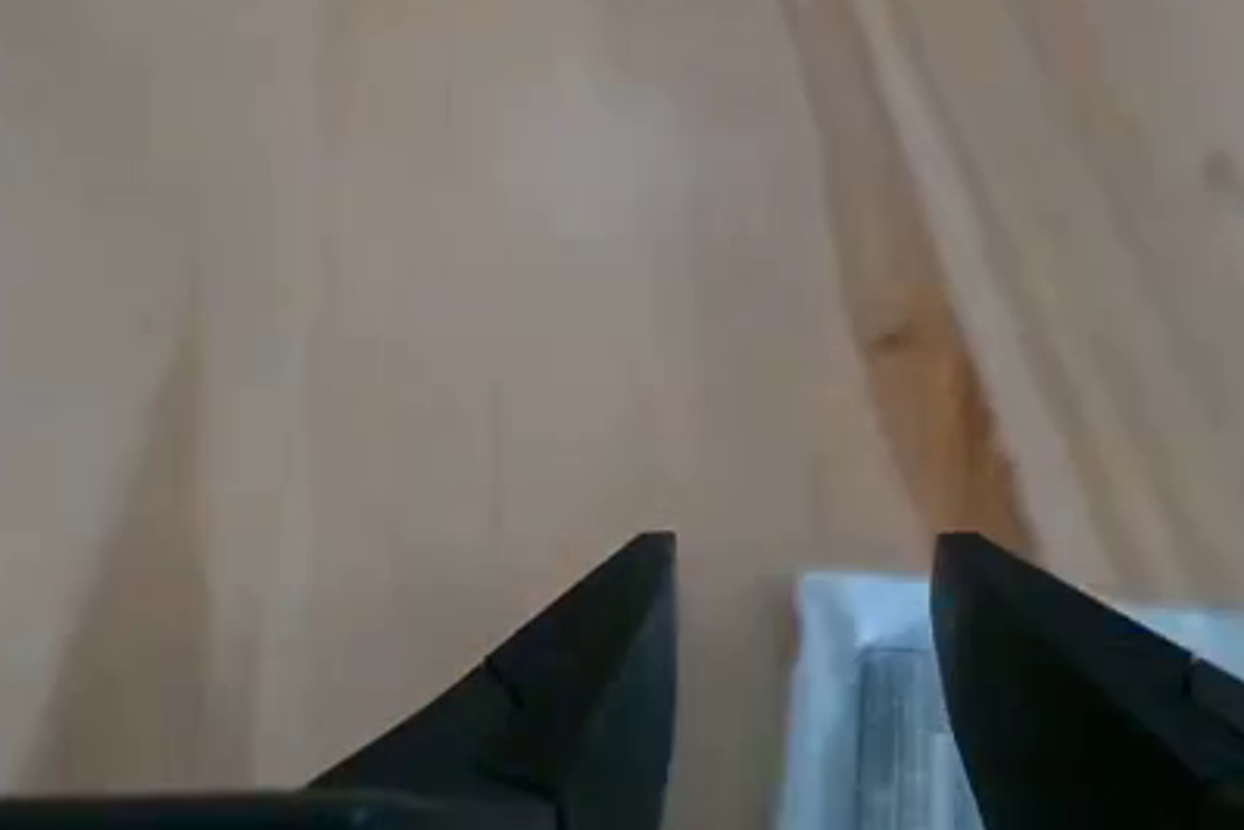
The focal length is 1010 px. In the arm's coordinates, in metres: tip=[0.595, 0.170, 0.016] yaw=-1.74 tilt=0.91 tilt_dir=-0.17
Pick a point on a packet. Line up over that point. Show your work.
Packet: at (868, 741)
Spot straight below the gripper: (814, 602)
Gap right in the image ≈ 0.006 m
Gap up in the image ≈ -0.015 m
Image right, in the arm's axes = (cos(yaw), sin(yaw)) = (cos(-1.74), sin(-1.74)) = (-0.168, -0.986)
Image up, in the arm's axes = (-sin(yaw), cos(yaw)) = (0.986, -0.168)
Move = gap right * image right + gap up * image up = 0.006 * (-0.168, -0.986) + (-0.015) * (0.986, -0.168) = (-0.016, -0.003) m
Target = tip + move = (0.595, 0.170) + (-0.016, -0.003) = (0.579, 0.167) m
Length of the move = sqrt((-0.016)^2 + (-0.003)^2) = 0.016 m
Lined up before moving (within 0.02 m)? 0.016 < 0.02, so yes
